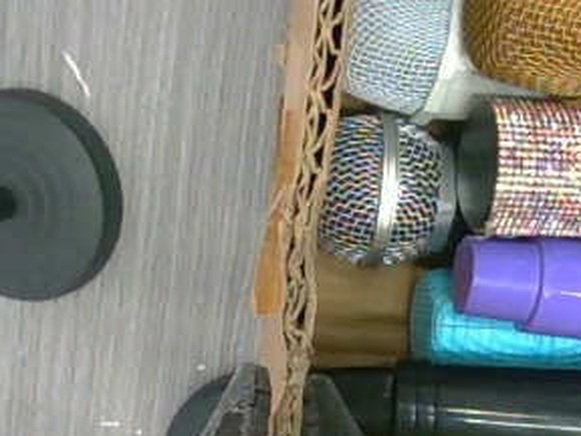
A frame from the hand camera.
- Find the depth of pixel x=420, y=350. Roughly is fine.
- Roughly 29 cm
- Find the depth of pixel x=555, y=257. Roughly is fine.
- Roughly 26 cm
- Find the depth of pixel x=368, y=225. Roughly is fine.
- Roughly 27 cm
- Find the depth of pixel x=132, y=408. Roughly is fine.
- Roughly 47 cm
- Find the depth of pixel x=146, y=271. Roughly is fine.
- Roughly 45 cm
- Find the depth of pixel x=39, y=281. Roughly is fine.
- Roughly 45 cm
